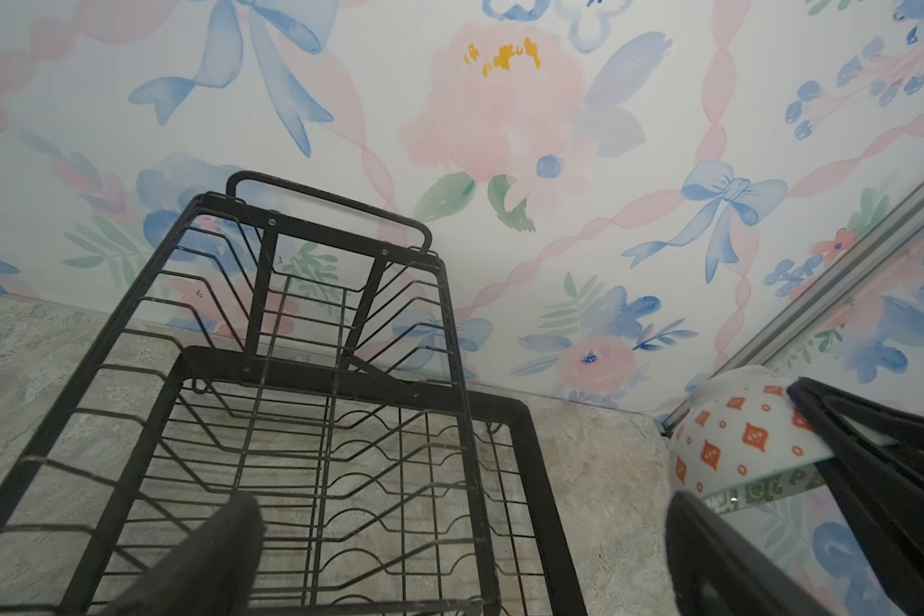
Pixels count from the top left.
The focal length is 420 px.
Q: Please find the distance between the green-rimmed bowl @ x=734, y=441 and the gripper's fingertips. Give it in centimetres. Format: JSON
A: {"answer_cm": 17.6}
